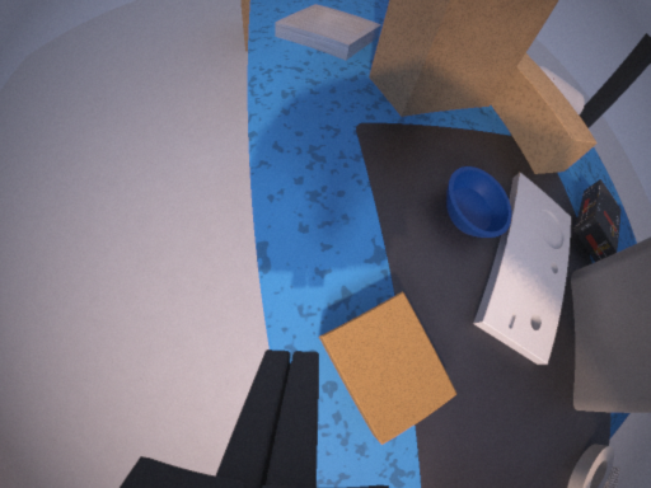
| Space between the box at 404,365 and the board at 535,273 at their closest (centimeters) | 4 |
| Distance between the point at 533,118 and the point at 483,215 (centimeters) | 13 |
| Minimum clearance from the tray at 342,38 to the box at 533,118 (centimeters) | 12 |
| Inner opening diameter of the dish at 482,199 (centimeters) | 5 |
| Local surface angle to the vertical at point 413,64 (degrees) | 0 |
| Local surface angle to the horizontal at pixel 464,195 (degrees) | 1 |
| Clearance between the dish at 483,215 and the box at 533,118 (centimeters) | 9 |
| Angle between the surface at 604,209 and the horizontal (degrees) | 0 |
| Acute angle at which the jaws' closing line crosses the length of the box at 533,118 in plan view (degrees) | 75 |
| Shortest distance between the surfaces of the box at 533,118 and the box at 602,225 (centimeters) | 4 |
